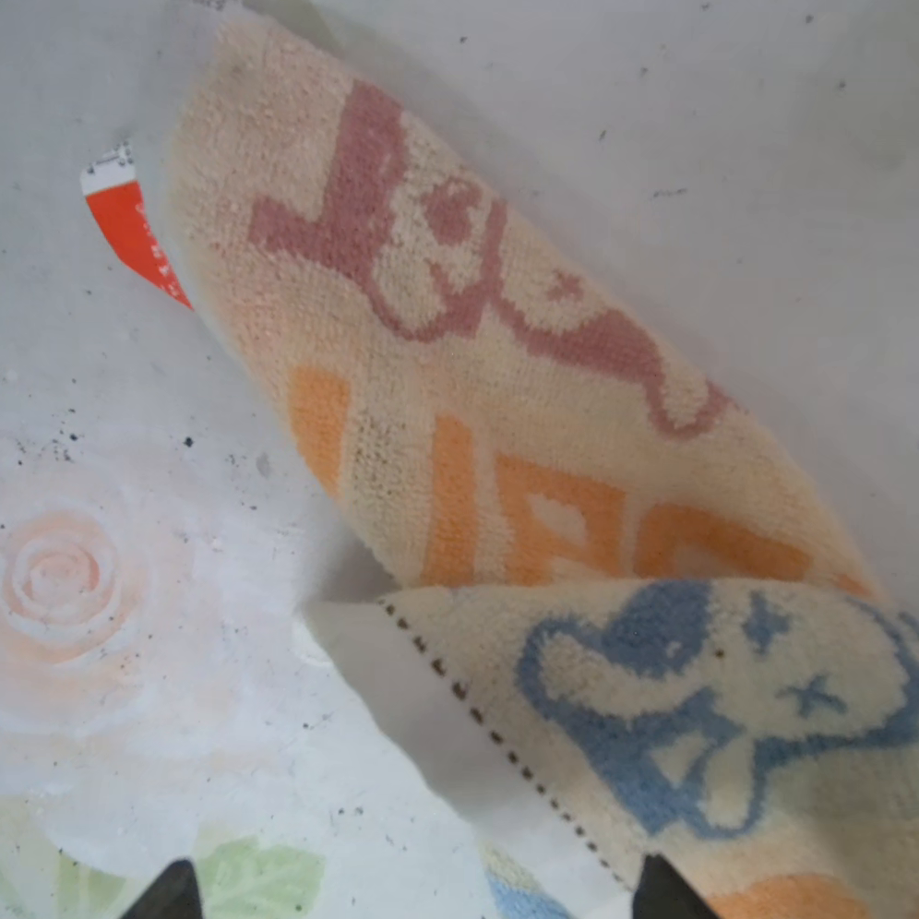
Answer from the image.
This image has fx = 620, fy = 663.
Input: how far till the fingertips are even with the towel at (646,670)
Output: 0.020 m.
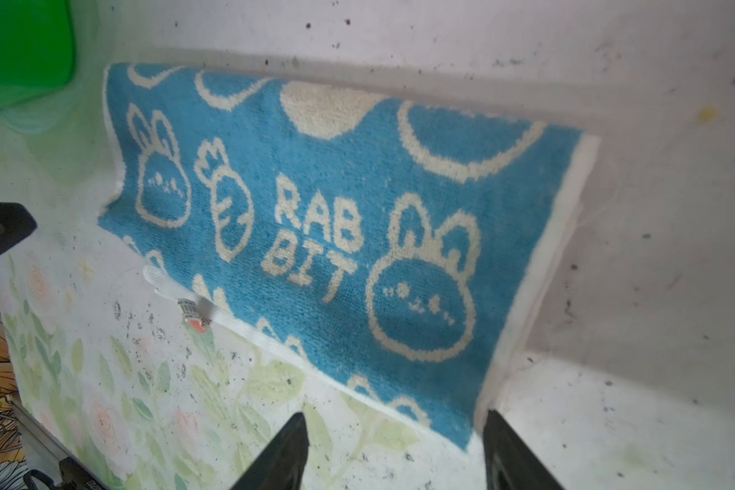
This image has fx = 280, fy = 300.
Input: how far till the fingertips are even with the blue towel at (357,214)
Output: 0.052 m.
